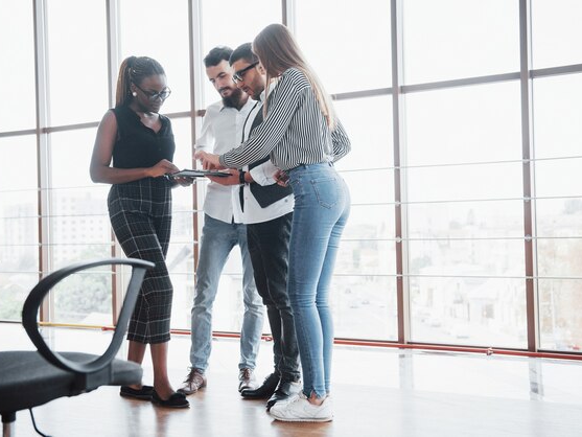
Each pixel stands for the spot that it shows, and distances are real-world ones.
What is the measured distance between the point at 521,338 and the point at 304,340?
5.74 ft

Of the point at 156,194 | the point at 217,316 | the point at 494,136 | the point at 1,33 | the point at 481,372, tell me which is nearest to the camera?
the point at 156,194

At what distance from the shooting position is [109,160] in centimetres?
191

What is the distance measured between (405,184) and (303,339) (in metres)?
1.76

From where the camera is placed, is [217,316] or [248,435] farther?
[217,316]

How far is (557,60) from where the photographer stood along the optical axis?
2.93 m

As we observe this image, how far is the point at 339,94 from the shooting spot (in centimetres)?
341

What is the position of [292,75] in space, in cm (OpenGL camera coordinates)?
(0, 43, -164)

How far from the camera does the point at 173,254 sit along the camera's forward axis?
3.86 metres

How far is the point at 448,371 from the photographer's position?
245cm

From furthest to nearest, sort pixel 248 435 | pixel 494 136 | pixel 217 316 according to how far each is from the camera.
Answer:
pixel 217 316 → pixel 494 136 → pixel 248 435

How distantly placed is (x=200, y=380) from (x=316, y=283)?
760 mm

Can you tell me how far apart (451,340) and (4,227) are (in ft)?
11.8

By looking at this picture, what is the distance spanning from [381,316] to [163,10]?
2649 mm

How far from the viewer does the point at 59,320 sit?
13.5ft

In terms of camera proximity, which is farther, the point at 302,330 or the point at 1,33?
the point at 1,33

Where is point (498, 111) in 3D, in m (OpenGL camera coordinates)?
(1.17, 0.60, -3.04)

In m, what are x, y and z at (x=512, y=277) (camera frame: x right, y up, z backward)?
(1.18, -0.31, -2.88)

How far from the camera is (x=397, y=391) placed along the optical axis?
2094 millimetres

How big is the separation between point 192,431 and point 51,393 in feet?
2.67

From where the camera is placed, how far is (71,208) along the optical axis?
13.6ft

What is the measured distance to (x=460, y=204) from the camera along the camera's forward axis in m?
3.13

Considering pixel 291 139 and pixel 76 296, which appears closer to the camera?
pixel 291 139
